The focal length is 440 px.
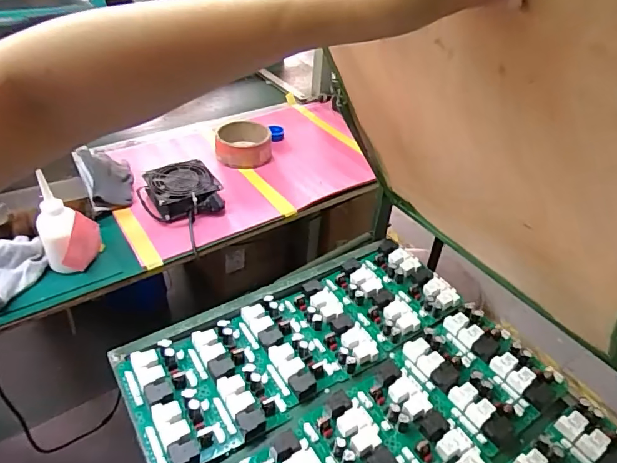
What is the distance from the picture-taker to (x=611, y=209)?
0.339m

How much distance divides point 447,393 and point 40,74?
2.010ft

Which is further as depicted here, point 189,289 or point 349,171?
point 189,289

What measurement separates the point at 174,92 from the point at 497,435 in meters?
0.578

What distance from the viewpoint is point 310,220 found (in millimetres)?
1502

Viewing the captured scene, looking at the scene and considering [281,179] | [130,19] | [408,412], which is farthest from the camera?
[281,179]

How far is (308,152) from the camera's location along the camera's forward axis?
103.0 cm

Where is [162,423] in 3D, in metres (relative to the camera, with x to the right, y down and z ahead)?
(-0.184, 0.241, 0.560)

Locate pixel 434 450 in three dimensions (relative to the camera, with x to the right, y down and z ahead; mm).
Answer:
(162, 281, 572)

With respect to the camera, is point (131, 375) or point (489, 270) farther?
point (489, 270)

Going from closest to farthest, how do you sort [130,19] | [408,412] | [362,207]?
[130,19] → [408,412] → [362,207]

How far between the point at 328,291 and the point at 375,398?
208 mm

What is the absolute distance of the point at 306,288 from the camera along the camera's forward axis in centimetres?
77.8

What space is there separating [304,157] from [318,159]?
32mm

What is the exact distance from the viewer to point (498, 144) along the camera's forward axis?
40.6 centimetres

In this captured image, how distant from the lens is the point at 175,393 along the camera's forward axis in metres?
0.597

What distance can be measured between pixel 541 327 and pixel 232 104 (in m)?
1.328

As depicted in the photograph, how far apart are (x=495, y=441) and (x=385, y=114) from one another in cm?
45.3

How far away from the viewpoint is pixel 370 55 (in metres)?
0.488

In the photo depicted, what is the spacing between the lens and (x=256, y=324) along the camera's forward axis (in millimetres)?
716

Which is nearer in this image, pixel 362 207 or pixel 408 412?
pixel 408 412

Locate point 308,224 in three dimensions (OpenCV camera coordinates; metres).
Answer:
(0.001, -0.026, 1.522)

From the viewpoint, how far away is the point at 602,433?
58.3 cm
